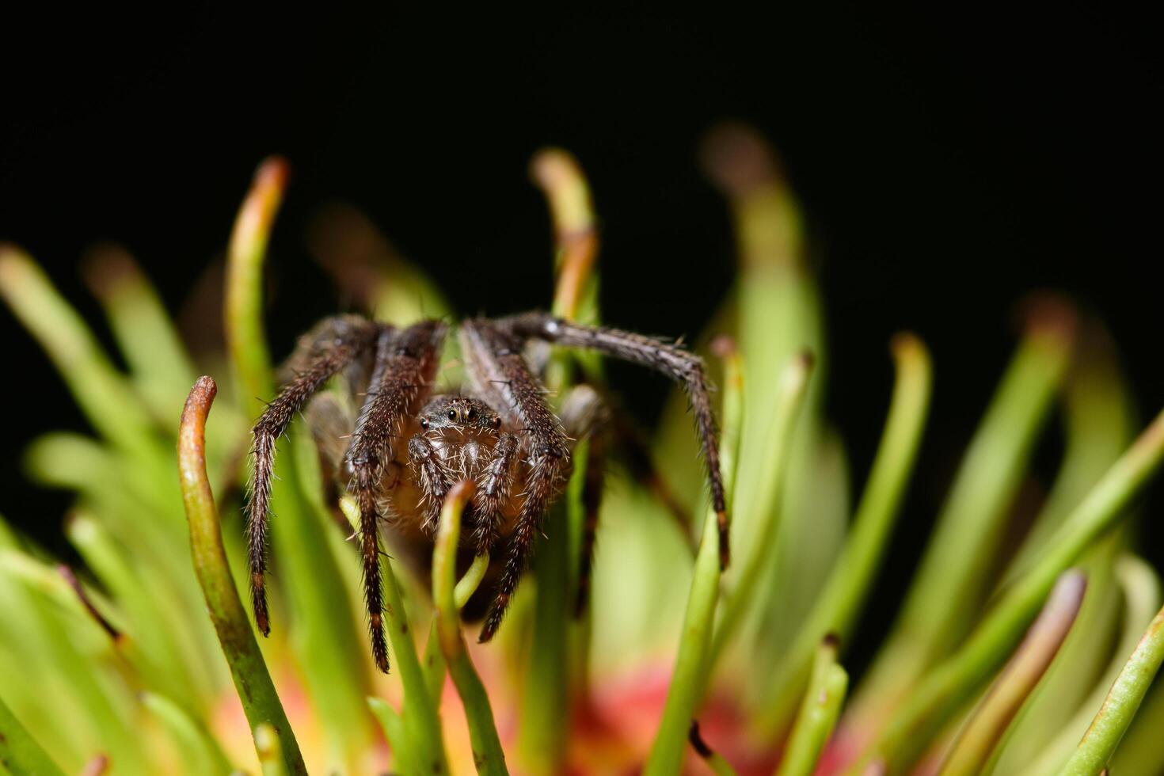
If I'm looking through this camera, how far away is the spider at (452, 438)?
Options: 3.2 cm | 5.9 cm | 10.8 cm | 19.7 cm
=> 5.9 cm
